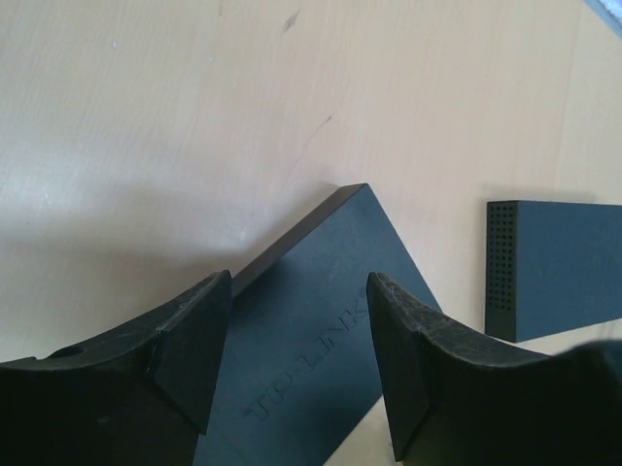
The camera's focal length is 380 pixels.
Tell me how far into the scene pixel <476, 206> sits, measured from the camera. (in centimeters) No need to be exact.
~27cm
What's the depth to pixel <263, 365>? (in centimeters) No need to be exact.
~17cm
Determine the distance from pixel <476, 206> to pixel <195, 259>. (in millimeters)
~199mm
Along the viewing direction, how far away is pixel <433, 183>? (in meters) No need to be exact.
~0.25m
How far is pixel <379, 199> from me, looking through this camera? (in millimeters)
~233mm
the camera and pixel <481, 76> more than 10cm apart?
yep
